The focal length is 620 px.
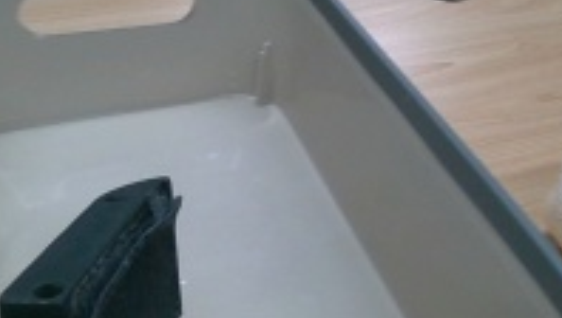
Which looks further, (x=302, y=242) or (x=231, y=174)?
(x=231, y=174)

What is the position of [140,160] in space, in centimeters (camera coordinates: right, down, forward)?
(-7.2, 0.1, 32.1)

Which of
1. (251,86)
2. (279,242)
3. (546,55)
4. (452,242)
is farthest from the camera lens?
(546,55)

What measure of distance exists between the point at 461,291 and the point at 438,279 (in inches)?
0.56

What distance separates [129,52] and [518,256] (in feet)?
0.73

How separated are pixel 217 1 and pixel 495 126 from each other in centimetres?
18.3

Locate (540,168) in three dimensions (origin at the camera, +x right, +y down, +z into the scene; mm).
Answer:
(151, 6, 348)

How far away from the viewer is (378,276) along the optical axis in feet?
0.90

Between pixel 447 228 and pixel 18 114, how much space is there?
0.23 m

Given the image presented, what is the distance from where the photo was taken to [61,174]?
0.31 m

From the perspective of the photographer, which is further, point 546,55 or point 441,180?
point 546,55

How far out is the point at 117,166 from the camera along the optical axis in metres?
0.32

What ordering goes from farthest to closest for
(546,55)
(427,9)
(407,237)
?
(427,9) > (546,55) > (407,237)

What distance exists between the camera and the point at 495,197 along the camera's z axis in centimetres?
19.9

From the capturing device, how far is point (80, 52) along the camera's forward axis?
317 millimetres

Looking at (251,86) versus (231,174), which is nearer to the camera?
(231,174)

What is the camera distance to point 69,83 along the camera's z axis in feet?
1.07

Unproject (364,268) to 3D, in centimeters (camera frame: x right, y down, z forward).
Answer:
(3.9, 5.0, 27.9)

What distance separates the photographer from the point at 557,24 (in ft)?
1.59

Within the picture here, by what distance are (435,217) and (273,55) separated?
15.5 cm

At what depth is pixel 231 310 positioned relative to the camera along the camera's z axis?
257mm

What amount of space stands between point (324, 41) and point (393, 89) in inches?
2.38

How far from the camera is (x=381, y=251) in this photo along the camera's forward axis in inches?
10.61
